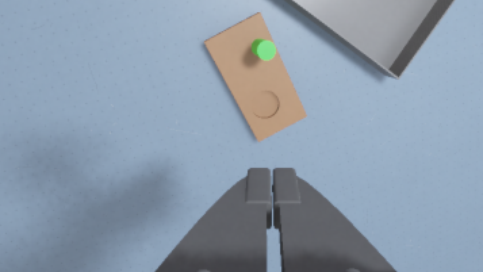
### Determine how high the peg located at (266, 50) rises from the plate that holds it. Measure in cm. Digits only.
3.9

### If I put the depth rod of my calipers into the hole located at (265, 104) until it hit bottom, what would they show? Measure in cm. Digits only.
0.5

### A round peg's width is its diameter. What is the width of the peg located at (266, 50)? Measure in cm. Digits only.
1.7

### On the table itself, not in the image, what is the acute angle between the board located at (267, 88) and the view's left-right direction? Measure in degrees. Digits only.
62

